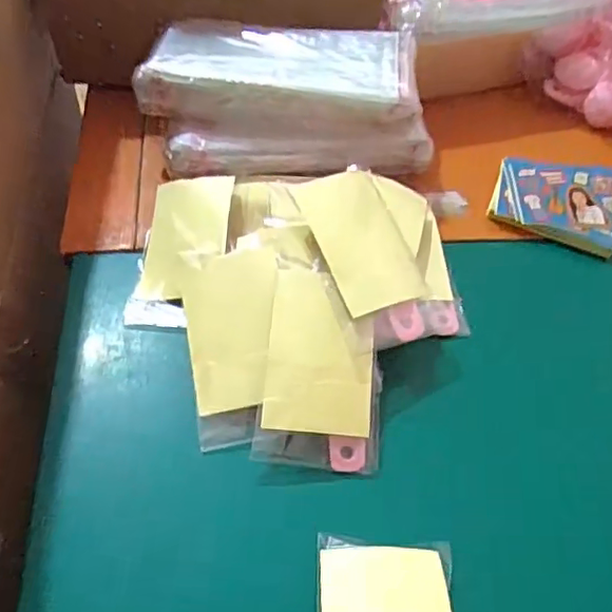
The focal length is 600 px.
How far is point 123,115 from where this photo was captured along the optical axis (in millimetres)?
475

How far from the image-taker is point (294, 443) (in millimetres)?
332

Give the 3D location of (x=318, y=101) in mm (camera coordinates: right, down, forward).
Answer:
(8, -136, 402)

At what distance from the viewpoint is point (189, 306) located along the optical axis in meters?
0.359

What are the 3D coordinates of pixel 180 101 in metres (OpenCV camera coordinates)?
(-0.086, -0.140, 0.414)

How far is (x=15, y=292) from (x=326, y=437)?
0.765ft

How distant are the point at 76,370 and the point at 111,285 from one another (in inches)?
2.51

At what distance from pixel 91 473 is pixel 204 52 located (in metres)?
0.290

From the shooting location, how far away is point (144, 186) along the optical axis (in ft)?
1.459

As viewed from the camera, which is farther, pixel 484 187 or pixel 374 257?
pixel 484 187

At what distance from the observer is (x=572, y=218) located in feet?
1.451

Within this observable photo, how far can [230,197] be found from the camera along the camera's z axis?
0.402m

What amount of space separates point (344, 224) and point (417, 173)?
12.4 centimetres

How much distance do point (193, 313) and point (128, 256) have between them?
0.275ft

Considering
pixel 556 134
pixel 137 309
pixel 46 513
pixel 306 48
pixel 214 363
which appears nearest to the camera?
pixel 46 513

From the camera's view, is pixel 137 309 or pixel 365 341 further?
pixel 137 309

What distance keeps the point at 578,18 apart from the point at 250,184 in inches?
12.24

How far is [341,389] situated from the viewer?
0.337m

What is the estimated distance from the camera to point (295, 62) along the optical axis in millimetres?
424

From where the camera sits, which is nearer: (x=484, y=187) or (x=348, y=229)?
(x=348, y=229)

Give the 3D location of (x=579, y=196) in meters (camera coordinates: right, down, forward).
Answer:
(0.206, -0.082, 0.452)

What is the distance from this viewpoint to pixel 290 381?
335 millimetres

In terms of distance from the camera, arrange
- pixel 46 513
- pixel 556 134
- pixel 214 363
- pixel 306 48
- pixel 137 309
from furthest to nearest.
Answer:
pixel 556 134
pixel 306 48
pixel 137 309
pixel 214 363
pixel 46 513
